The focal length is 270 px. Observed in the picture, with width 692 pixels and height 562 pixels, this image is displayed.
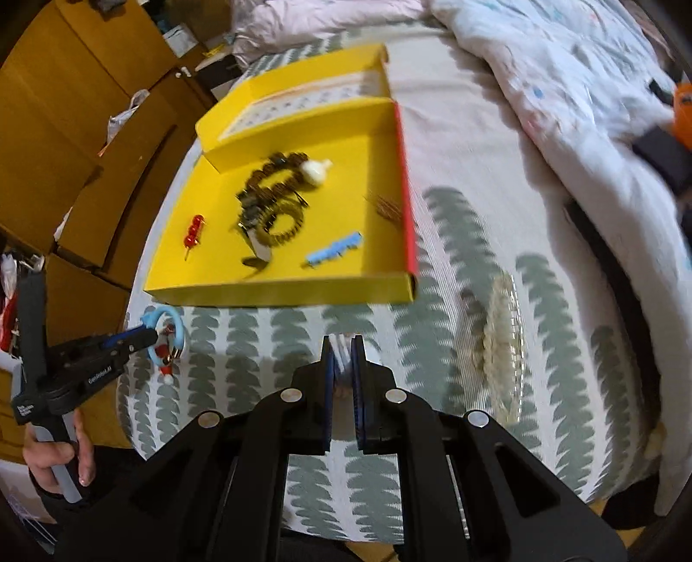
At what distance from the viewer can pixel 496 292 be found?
0.590 feet

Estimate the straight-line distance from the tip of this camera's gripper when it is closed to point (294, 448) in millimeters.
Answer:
67

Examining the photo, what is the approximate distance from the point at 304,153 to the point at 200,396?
357 mm

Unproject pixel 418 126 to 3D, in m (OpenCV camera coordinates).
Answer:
(0.108, -0.214, 0.324)

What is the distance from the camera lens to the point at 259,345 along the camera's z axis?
268 mm

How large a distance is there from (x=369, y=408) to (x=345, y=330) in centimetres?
16.2

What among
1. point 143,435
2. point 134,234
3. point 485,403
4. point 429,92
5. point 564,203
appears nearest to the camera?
point 485,403

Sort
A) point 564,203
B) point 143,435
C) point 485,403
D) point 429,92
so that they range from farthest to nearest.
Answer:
1. point 429,92
2. point 143,435
3. point 564,203
4. point 485,403

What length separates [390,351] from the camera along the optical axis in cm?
22.0

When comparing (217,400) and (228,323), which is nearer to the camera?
(217,400)

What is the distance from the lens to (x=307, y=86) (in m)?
0.43

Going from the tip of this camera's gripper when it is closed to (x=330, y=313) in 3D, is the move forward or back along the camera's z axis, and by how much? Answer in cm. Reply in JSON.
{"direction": "forward", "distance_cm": 11.8}

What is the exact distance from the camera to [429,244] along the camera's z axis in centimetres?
24.6

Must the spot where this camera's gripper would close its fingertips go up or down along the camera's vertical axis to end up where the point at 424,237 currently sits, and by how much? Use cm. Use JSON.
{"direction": "up", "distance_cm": 7.6}

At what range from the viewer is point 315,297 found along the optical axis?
23.8 cm

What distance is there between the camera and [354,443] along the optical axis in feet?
0.67

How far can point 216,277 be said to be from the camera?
1.024 ft

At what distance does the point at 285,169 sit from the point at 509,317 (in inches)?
13.13

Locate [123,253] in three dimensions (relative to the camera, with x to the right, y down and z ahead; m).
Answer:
(-0.866, -0.099, 0.807)

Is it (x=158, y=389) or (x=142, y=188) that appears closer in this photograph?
(x=158, y=389)

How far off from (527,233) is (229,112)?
541mm

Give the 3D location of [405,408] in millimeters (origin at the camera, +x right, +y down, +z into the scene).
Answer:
(19, 39, 72)

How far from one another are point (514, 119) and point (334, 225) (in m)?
0.32

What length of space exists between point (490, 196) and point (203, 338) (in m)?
0.38

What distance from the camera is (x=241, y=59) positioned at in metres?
0.72

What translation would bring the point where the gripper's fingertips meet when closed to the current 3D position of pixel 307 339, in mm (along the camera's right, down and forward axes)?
(-33, 22, 120)

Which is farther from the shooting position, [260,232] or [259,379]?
[260,232]
